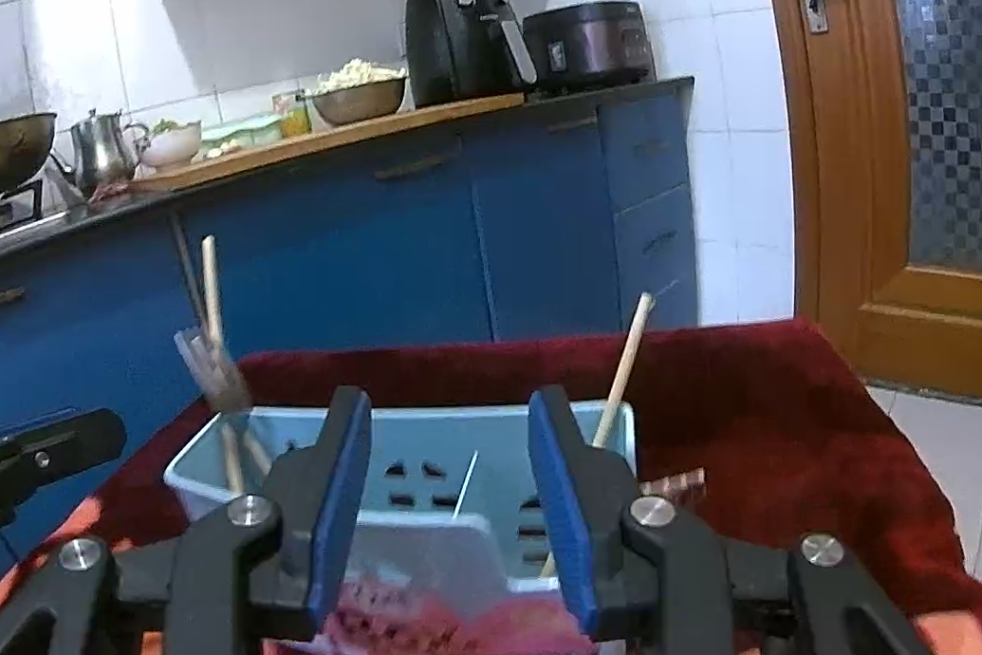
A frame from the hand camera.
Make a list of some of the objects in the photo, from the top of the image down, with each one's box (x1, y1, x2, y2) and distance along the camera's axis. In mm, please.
1. dark rice cooker: [522, 0, 656, 91]; 1272 mm
2. metal bowl: [310, 77, 406, 126]; 1046 mm
3. silver metal kettle: [53, 109, 150, 197]; 924 mm
4. white bowl: [140, 122, 202, 170]; 863 mm
5. light blue plastic basket: [164, 401, 635, 617]; 252 mm

